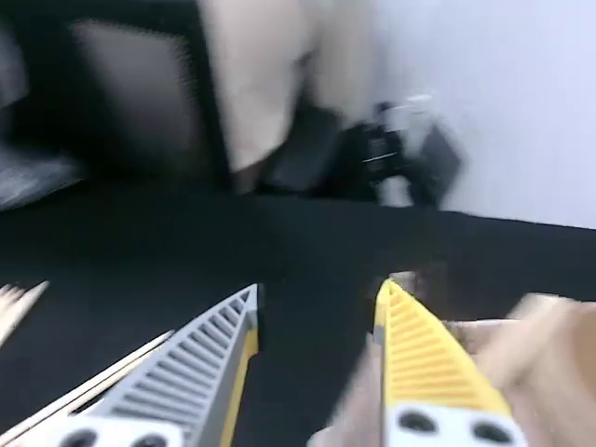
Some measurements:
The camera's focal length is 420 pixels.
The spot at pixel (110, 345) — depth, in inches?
about 12.6 in
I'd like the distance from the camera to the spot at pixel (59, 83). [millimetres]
about 374 mm
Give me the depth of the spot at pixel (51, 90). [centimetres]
about 38.0 cm
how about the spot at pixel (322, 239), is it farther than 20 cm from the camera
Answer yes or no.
yes
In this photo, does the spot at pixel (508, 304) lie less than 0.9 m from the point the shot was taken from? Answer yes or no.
yes
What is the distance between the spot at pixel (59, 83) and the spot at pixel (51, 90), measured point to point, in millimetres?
about 12 mm
